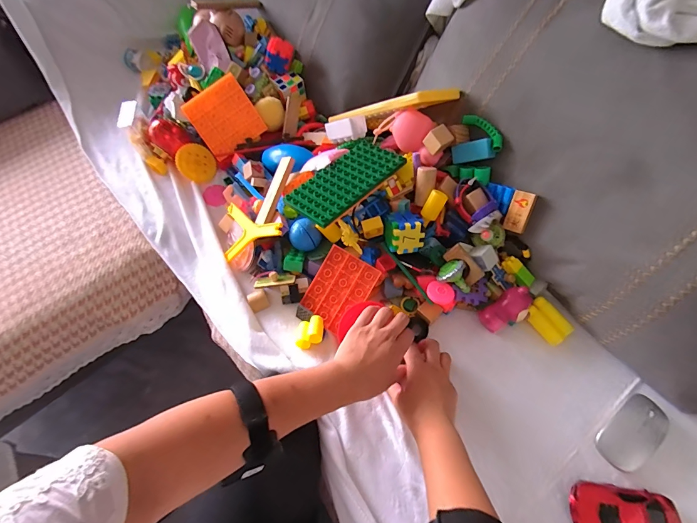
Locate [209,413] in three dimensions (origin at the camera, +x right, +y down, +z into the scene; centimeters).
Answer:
(-12.7, 13.8, 31.8)

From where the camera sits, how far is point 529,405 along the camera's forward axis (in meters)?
0.502

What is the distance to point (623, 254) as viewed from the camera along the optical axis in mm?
457

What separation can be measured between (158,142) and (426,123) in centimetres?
54.3

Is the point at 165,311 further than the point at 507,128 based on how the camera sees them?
Yes

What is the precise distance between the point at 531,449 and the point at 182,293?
66.5 centimetres

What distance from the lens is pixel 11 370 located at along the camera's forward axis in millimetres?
615

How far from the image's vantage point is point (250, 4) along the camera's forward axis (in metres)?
0.796

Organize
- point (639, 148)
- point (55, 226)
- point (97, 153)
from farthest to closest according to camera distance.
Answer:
point (97, 153)
point (55, 226)
point (639, 148)

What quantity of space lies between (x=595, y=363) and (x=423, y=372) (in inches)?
10.73

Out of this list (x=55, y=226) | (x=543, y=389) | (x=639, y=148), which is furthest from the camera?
(x=55, y=226)

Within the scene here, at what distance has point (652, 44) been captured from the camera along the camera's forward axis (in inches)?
16.39

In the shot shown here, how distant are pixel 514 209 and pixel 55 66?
104.6 centimetres

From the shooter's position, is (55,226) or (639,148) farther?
(55,226)

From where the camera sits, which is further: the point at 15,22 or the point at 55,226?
the point at 15,22

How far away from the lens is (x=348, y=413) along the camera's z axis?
0.502 meters

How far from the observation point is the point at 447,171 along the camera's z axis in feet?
1.884

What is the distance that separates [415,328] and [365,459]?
19.7cm

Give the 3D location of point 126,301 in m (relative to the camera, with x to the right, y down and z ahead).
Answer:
(-0.420, 0.077, 0.664)

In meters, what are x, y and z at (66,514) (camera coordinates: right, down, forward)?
(-0.173, 0.155, 0.215)

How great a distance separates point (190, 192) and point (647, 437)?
0.853m

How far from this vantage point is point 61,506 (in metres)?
0.218

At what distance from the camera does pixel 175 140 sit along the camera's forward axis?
2.410 feet
